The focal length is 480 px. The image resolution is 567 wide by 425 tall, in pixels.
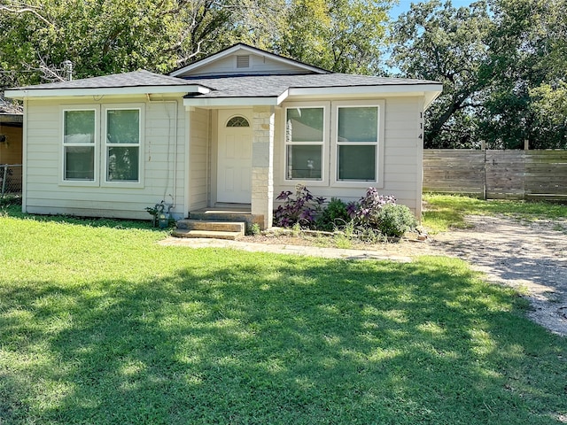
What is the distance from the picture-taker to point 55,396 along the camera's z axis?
286cm

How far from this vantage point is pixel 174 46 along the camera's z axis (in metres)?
18.9

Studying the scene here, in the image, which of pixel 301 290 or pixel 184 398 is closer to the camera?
pixel 184 398

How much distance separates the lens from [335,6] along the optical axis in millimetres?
24688

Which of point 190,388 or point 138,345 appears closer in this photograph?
point 190,388

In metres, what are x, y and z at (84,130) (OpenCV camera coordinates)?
(-4.16, -1.72, 10.10)

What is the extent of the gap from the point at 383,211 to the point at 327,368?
5375 millimetres

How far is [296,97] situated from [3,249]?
231 inches

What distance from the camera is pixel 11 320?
403 centimetres

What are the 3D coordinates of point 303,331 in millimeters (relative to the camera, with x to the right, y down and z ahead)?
(164, 980, 3967)

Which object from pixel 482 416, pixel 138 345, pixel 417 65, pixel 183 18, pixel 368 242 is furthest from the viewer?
pixel 417 65

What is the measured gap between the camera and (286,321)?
418 centimetres

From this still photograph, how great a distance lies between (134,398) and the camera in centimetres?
285

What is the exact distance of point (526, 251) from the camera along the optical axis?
785 centimetres

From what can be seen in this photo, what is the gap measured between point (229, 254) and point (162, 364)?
360cm

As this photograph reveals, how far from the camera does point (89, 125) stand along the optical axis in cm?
1006

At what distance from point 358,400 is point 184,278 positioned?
10.0 feet

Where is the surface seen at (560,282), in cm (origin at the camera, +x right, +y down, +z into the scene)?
(335, 85, 584)

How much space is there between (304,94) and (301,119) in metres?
0.62

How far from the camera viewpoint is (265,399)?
288 centimetres

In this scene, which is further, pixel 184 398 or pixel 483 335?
pixel 483 335

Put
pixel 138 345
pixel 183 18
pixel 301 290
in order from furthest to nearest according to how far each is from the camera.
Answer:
pixel 183 18 > pixel 301 290 > pixel 138 345

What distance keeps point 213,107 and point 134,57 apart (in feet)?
30.5
